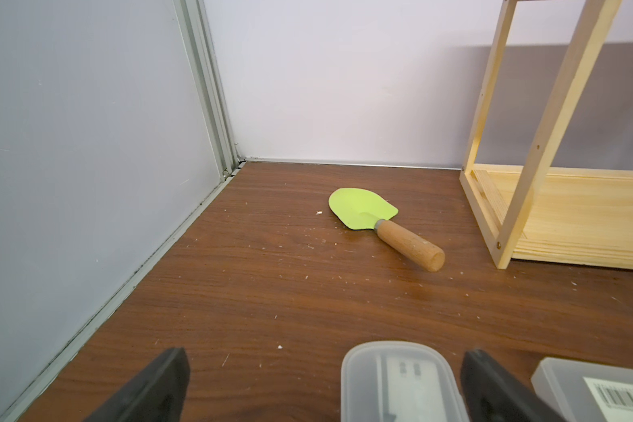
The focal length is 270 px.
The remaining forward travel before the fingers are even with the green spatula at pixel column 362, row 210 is 24.4 cm.
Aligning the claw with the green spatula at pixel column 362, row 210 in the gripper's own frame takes 4.7 cm to the right and 8.7 cm down.
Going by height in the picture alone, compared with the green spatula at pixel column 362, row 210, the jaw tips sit lower.
